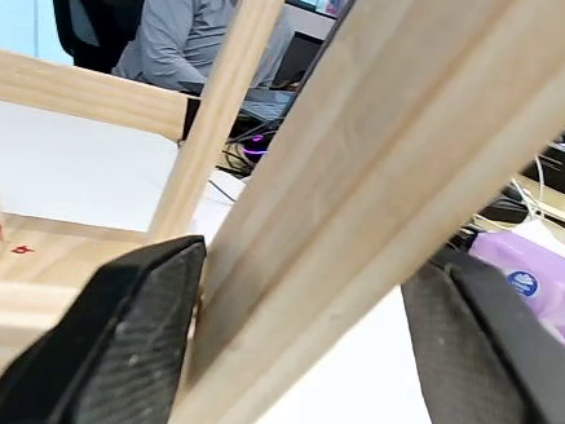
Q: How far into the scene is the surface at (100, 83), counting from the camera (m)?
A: Maybe 0.198 m.
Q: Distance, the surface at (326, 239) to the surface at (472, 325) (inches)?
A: I'd say 1.1 in.
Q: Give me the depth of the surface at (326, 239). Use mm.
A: About 68 mm.
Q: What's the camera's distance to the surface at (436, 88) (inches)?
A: Looks like 2.4 in.
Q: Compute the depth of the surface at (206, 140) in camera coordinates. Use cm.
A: Around 21.2 cm.
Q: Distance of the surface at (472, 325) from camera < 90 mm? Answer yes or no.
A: Yes
